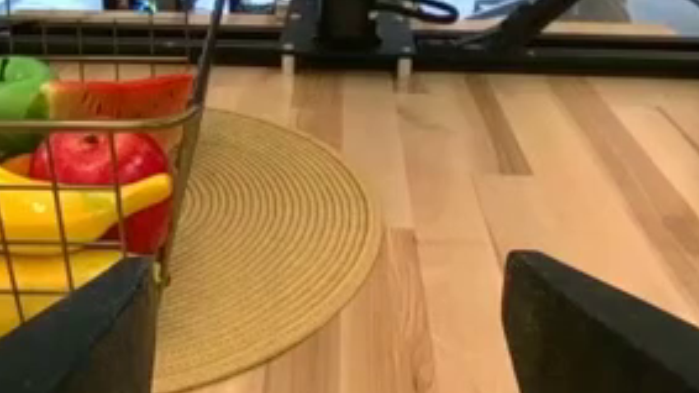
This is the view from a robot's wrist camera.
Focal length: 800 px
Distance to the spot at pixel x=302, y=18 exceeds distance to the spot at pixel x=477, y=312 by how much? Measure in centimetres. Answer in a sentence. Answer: The depth of the spot at pixel x=302, y=18 exceeds that of the spot at pixel x=477, y=312 by 37.5 centimeters.
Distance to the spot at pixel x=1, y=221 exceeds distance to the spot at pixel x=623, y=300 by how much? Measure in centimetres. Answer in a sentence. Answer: Seen from the camera, the spot at pixel x=1, y=221 lies further off than the spot at pixel x=623, y=300 by about 23.7 centimeters.
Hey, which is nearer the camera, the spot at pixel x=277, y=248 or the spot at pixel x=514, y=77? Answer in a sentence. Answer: For the spot at pixel x=277, y=248 versus the spot at pixel x=514, y=77, closer to the camera is the spot at pixel x=277, y=248.
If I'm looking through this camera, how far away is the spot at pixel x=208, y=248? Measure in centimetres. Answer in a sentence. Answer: In camera coordinates, the spot at pixel x=208, y=248 has a depth of 46.0 centimeters.
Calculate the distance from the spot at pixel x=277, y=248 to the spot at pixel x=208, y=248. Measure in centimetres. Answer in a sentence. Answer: In the real scene, the spot at pixel x=277, y=248 and the spot at pixel x=208, y=248 are separated by 4.0 centimeters, point to point.
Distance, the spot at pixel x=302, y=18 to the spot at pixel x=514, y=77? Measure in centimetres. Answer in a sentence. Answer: A straight line from the spot at pixel x=302, y=18 to the spot at pixel x=514, y=77 would be 21.5 centimeters long.
